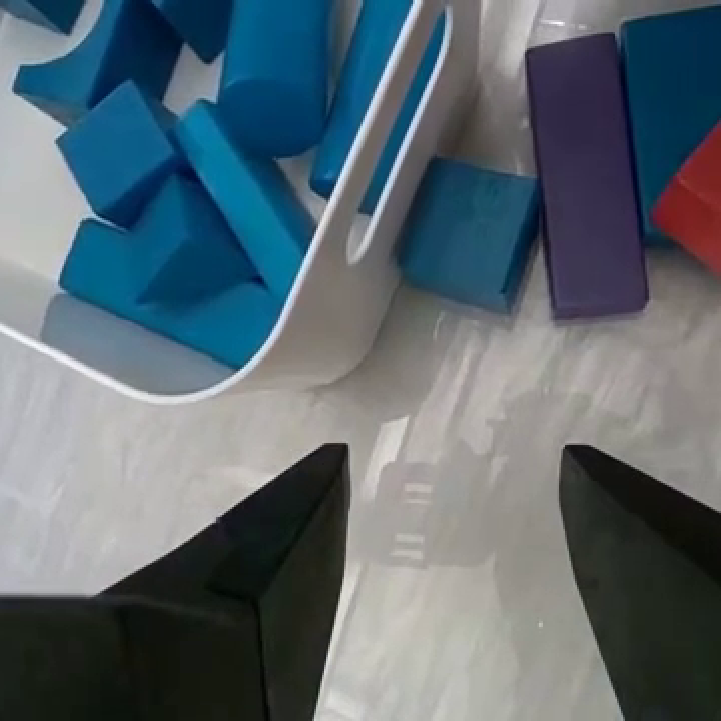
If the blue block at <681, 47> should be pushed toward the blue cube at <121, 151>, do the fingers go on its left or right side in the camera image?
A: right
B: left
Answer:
A
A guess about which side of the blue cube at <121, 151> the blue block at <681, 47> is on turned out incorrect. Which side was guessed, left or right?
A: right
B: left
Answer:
B
